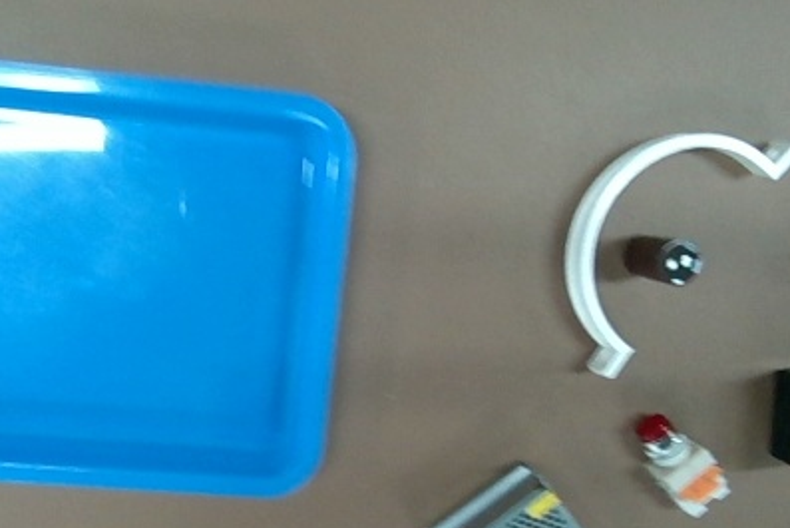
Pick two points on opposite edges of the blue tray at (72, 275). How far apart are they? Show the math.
Physical size ≈ 26.3 cm
Edge pixels: (38, 481), (79, 70)
Size in pixels = √((79 − 38)² + (481 − 70)²) = 413 px
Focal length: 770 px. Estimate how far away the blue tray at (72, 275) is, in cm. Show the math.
Distance = focal length × physical size / size in pixels = 770 × 26.3 / 413 = 49.0 cm
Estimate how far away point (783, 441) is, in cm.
57.6
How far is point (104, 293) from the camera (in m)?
0.518
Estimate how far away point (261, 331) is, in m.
0.533
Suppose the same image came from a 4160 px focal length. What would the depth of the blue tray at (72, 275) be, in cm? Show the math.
Distance = focal length × physical size / size in pixels = 4160 × 26.3 / 413 = 264.9 cm
